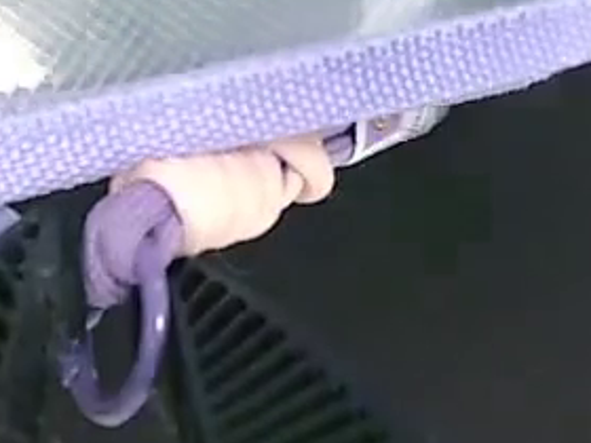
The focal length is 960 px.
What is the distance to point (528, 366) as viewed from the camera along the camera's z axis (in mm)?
305

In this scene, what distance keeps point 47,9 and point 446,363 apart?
0.171m

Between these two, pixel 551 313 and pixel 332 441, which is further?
pixel 551 313

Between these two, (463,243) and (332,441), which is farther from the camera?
(463,243)

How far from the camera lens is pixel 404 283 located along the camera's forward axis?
265mm

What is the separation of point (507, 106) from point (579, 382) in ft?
0.373

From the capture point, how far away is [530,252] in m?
0.276

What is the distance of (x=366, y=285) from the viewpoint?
26.0cm

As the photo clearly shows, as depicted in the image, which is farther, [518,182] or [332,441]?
[518,182]

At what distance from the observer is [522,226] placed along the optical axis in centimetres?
27.0

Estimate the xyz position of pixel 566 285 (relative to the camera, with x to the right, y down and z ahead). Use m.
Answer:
(0.077, 0.018, 0.290)

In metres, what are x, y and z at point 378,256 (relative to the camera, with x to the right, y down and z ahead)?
(0.021, 0.009, 0.256)

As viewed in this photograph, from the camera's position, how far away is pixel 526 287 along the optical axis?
0.933ft

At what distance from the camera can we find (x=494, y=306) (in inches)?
11.18

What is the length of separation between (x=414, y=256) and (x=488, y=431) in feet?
0.273

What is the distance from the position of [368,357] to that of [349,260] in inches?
1.48

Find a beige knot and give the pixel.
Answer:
[233,197]

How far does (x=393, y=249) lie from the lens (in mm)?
256
